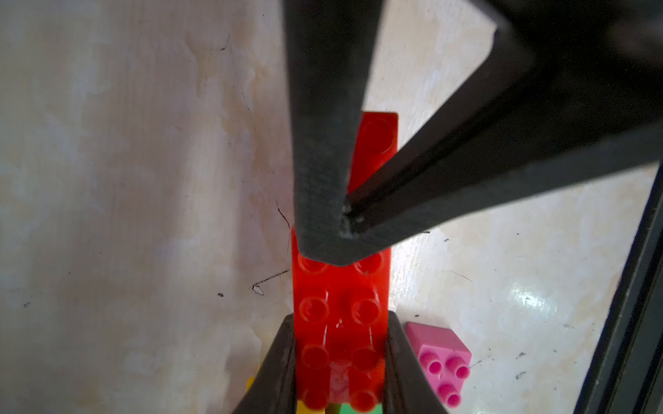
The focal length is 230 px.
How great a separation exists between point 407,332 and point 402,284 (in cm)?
2.8

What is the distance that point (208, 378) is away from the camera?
0.452ft

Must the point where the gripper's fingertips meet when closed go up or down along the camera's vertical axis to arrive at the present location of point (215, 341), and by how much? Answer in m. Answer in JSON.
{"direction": "down", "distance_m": 0.028}

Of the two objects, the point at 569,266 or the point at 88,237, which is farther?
the point at 569,266

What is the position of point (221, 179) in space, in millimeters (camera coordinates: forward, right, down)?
(125, -61, -10)

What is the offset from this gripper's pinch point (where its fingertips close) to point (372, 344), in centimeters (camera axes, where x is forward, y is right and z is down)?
(-1.9, 1.2, -0.5)

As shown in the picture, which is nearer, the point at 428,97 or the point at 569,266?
the point at 428,97

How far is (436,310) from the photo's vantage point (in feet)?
0.484

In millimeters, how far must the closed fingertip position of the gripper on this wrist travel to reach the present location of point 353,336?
22

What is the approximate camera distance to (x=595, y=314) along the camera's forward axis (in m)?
0.160

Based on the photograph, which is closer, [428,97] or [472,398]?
[428,97]

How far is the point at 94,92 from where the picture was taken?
11.4 centimetres

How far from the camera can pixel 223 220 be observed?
12.8 centimetres

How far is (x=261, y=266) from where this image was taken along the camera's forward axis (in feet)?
0.436

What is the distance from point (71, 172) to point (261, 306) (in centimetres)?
11.7

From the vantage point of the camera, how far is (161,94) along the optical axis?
0.385 ft

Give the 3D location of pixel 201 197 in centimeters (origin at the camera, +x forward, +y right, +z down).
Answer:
(12.5, -7.2, 0.0)

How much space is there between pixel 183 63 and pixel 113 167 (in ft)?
0.202

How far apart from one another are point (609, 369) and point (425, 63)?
9.34 inches

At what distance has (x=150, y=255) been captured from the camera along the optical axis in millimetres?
126

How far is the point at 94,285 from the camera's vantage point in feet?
0.410

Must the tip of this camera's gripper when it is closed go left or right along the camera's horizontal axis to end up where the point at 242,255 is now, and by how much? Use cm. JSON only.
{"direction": "left", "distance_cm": 5.2}

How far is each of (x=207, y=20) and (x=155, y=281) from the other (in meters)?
0.132

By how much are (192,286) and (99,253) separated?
5.0 centimetres

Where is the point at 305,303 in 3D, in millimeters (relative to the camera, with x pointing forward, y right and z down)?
(74, -9, 32)
